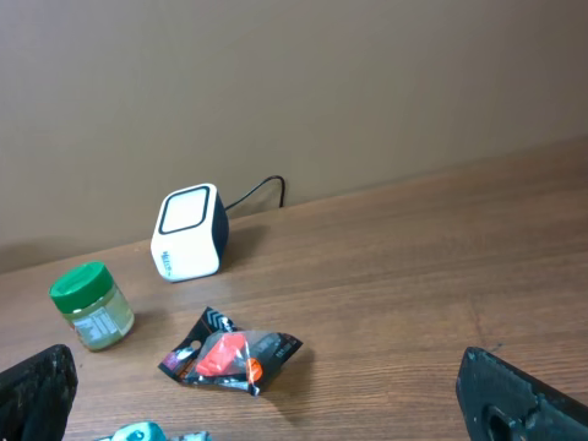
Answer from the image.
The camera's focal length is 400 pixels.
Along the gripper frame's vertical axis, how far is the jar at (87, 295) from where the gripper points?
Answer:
18.0 centimeters down
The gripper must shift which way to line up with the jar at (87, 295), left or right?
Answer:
Left
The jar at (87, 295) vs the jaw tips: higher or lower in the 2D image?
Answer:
Higher
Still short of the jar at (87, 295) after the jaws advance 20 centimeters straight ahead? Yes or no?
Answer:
Yes
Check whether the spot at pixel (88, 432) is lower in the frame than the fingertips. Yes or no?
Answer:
Yes
